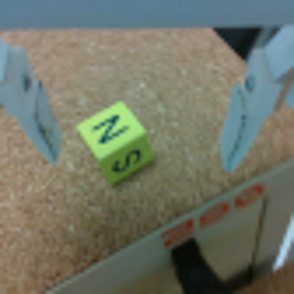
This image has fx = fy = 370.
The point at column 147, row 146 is 0.8 in above the table.
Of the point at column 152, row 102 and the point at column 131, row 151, the point at column 131, row 151 is higher.
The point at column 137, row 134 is 1.3 in above the table.
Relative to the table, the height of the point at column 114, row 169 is 0.6 in.
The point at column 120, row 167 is 0.6 in above the table.
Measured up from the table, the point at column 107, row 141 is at 1.4 in.
